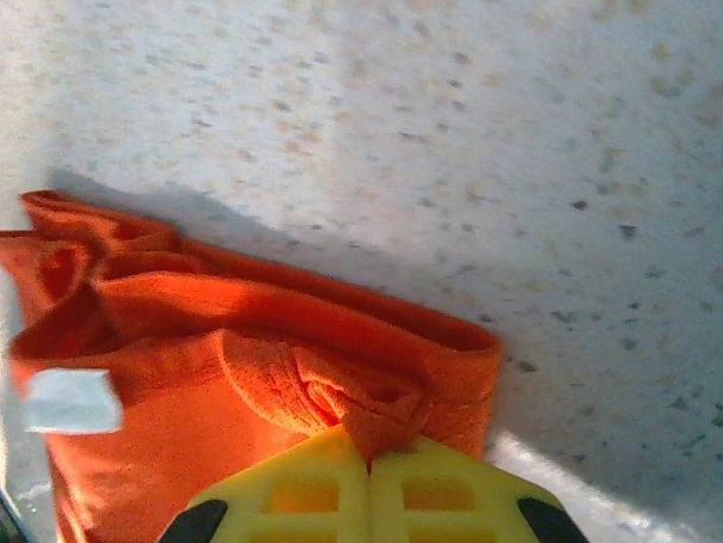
<question>is the camera less than 0.06 m away from the shirt located at (218, 342)</question>
<answer>no</answer>
<question>In terms of depth, which comes first from the camera: the surface at (348, 18) or the white label located at (71, 400)?</question>
<answer>the surface at (348, 18)</answer>
<question>How far does the surface at (182, 157) lie from the point of view of this shot? (in m)</question>
<answer>0.144 m</answer>
<question>0.3 m — is the surface at (123, 105) closer than that to the camera?</question>
<answer>yes</answer>
<question>how far between the shirt located at (218, 342) and the surface at (348, 18)
(in m)</question>
<answer>0.079 m</answer>
<question>Measure the straight-line distance from the white label located at (71, 400) to the surface at (134, 315). (in m)</question>
<answer>0.028 m</answer>
<question>depth of the surface at (13, 274)
(in m)</question>
<answer>0.184 m</answer>
<question>Based on this photo, what's the distance between the surface at (13, 274) and the surface at (182, 157)? (in m)</question>
<answer>0.098 m</answer>
